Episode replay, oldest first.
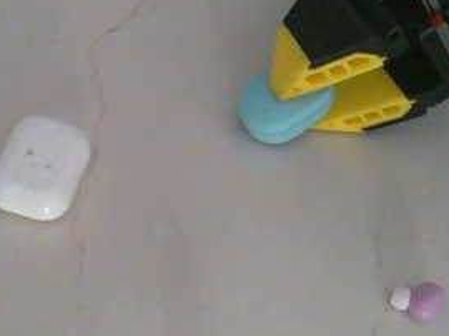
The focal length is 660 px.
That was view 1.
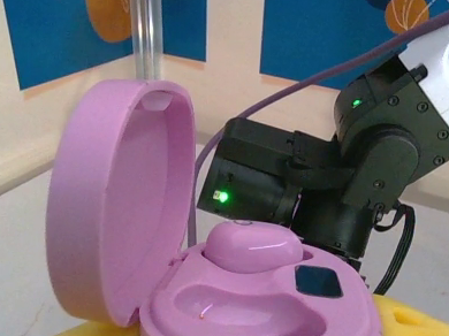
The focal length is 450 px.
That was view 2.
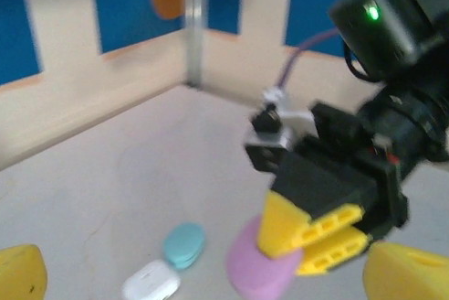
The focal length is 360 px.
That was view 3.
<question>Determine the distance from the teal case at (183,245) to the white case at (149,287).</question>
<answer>About 0.064 m apart.</answer>
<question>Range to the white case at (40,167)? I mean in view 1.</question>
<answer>Somewhere near 0.338 m.</answer>
